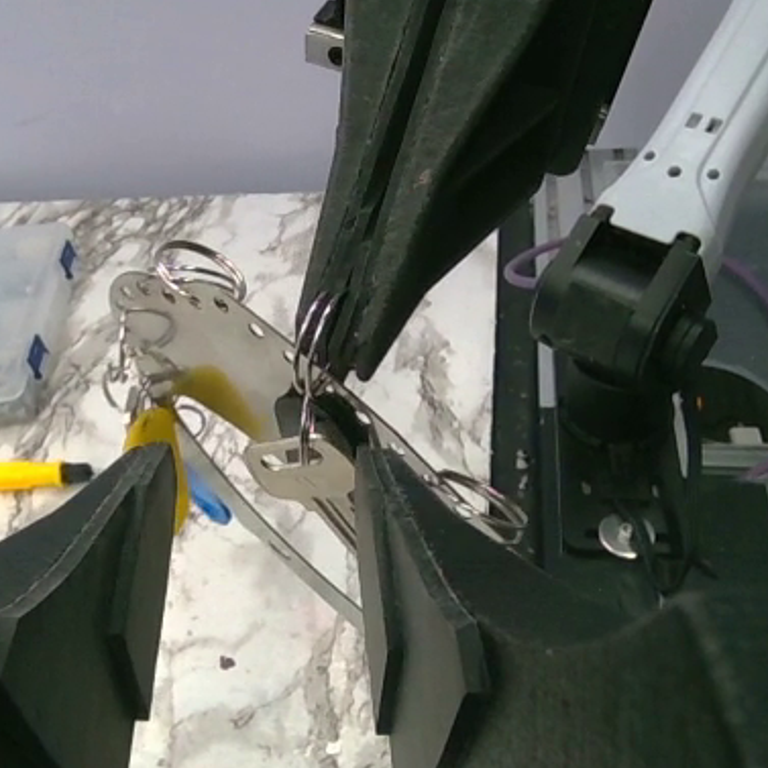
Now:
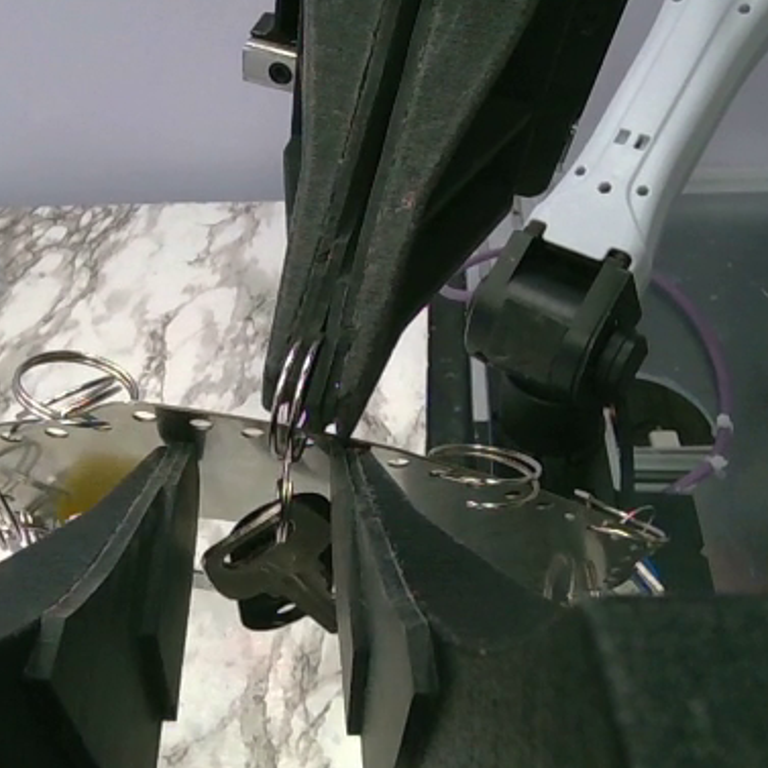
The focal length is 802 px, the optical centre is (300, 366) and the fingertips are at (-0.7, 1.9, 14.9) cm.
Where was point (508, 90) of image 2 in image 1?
[534, 79]
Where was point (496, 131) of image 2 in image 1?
[521, 116]
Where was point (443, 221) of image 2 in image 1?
[467, 196]
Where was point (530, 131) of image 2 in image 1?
[559, 116]
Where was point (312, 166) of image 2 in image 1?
[344, 144]
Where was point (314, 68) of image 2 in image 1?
[350, 59]
